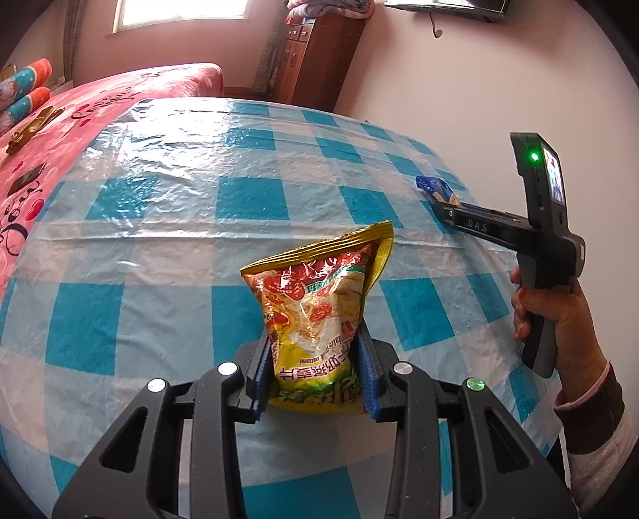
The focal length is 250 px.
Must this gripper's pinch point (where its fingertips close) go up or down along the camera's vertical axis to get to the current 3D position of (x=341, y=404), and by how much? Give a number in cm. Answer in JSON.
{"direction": "down", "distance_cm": 2.3}

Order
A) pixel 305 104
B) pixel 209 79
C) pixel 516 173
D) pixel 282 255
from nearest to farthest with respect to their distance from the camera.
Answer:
pixel 282 255, pixel 516 173, pixel 209 79, pixel 305 104

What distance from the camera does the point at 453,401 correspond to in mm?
61

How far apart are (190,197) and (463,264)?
26.4 centimetres

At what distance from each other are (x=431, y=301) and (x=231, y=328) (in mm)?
149

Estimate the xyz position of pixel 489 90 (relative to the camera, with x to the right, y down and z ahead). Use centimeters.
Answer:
(52.1, -51.1, 45.8)

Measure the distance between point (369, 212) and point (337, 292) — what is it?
0.142 meters

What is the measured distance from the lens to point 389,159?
0.328 m

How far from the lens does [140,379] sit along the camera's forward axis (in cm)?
8.8

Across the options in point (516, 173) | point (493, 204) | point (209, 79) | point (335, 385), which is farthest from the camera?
point (209, 79)

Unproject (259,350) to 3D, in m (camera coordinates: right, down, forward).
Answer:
(-0.021, 0.034, 0.086)

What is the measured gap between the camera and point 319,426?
4.06 inches

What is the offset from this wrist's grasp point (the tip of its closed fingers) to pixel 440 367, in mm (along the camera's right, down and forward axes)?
(87, 40, 12)

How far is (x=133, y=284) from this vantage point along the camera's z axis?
11.6 centimetres

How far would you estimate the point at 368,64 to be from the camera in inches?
40.28

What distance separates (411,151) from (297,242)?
0.342m

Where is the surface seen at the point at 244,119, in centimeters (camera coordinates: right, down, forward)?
(-9.7, -19.3, 28.4)

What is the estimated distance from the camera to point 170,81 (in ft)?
2.164

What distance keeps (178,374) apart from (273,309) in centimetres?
6.1

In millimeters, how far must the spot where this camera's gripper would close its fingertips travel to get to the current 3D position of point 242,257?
63

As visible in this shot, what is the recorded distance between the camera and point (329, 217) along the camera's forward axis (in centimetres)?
20.2

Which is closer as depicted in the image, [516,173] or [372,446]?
[372,446]

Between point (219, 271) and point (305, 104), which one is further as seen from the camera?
point (305, 104)

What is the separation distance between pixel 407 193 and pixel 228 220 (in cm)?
21.2

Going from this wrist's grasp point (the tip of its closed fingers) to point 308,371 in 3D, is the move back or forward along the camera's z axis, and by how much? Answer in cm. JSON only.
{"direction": "back", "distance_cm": 4.9}

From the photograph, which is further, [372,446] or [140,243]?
[140,243]

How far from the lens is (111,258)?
0.118 meters
